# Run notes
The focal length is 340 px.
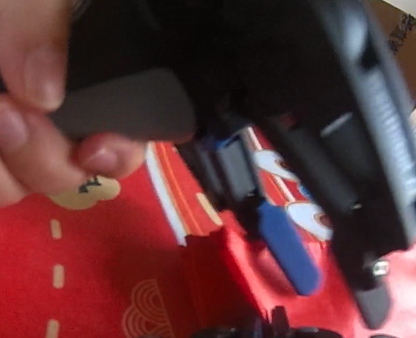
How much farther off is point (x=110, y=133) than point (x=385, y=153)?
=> 2.9 centimeters
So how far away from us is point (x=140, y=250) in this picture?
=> 17.6 centimeters
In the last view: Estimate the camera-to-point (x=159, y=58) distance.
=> 10.3 centimeters
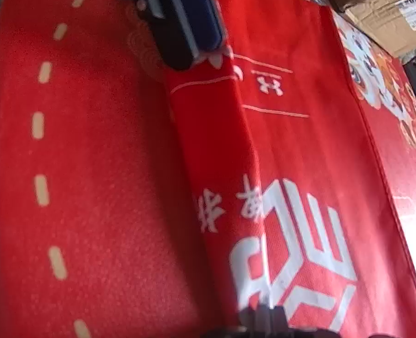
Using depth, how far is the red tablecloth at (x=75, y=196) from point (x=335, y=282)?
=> 16.4 centimeters
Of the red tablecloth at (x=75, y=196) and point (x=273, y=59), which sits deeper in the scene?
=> point (x=273, y=59)
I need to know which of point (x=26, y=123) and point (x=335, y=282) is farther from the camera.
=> point (x=335, y=282)
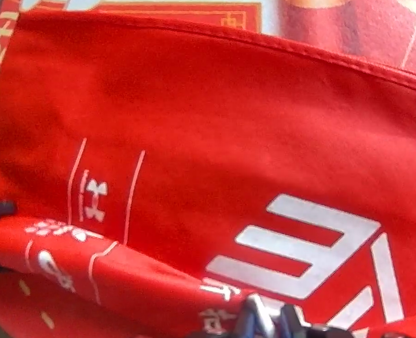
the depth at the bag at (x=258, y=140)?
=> 14.6 centimeters
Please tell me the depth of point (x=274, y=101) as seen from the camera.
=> 15.2 centimeters
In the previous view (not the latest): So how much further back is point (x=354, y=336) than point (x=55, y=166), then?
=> 6.2 centimeters
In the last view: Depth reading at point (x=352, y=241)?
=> 13.7 centimeters
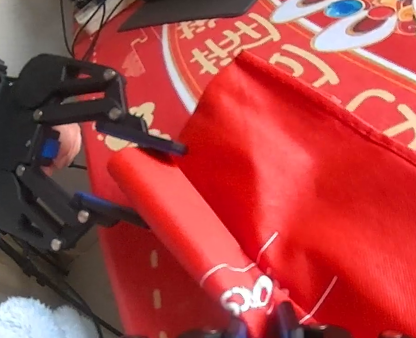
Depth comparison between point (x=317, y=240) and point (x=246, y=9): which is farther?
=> point (x=246, y=9)
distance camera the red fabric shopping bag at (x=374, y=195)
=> 16.4 centimeters
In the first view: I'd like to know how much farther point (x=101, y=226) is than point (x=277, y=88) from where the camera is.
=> 8.9 centimeters
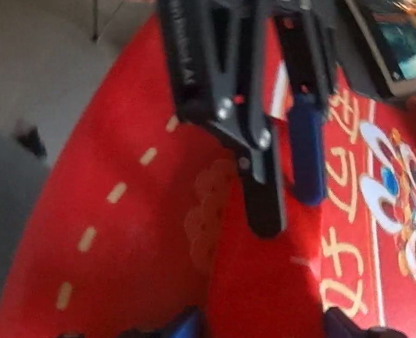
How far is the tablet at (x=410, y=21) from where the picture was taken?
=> 40.3 centimeters
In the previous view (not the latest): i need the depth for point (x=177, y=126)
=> 28.8 centimeters
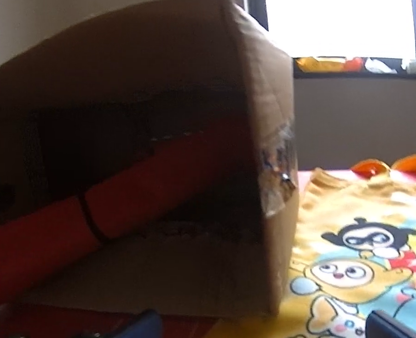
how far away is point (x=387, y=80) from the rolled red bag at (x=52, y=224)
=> 129.2 centimeters
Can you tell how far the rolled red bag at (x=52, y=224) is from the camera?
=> 26.1 centimeters
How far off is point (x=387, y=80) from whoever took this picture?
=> 117.7 centimeters
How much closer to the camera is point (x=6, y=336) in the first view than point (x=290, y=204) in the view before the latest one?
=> 7.6 centimeters
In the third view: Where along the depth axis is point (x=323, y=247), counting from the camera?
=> 13.9 centimeters
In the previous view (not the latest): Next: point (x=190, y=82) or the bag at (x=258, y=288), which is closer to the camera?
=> point (x=190, y=82)
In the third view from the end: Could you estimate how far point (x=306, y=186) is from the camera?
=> 18.5 centimeters
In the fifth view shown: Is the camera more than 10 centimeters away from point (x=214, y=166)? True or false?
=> true
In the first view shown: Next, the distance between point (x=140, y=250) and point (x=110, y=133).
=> 9.0 centimeters
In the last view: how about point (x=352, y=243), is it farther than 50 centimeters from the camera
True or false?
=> false
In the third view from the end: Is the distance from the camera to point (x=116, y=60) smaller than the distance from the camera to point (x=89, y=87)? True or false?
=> false
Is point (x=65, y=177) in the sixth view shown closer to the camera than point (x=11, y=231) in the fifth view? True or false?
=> false
